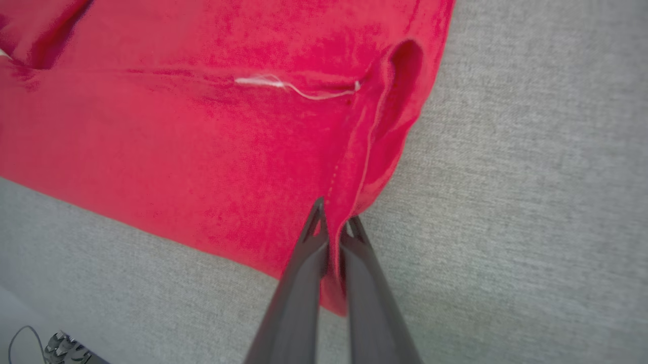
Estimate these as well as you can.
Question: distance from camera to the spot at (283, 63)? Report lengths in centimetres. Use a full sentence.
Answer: From where the picture was taken, the spot at (283, 63) is about 12.1 centimetres away.

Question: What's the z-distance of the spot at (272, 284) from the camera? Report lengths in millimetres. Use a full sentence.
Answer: In this image, the depth of the spot at (272, 284) is roughly 124 millimetres.

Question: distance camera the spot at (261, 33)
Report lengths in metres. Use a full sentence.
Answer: Looking through the camera, the spot at (261, 33) is about 0.125 metres away.

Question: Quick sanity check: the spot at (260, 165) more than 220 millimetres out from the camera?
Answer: no

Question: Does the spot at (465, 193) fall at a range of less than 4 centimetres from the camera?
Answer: no

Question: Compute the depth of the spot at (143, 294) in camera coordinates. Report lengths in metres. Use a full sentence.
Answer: The spot at (143, 294) is at a depth of 0.148 metres.

